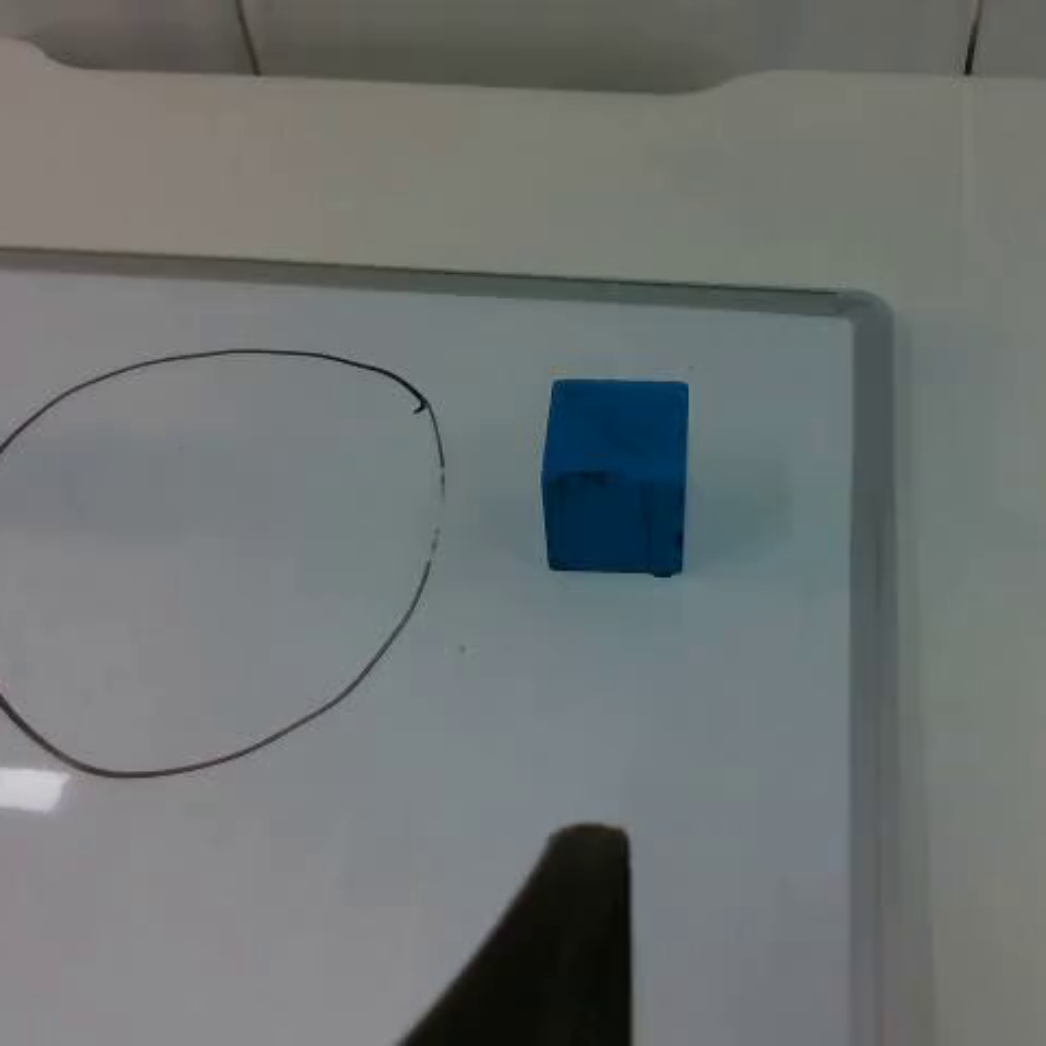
Quick one: the blue cube at x=617, y=434 wider than 36 mm? (yes/no)
=> yes
To end up at the whiteboard at x=212, y=528, should the blue cube at x=617, y=434 be nudged left or right?
=> left
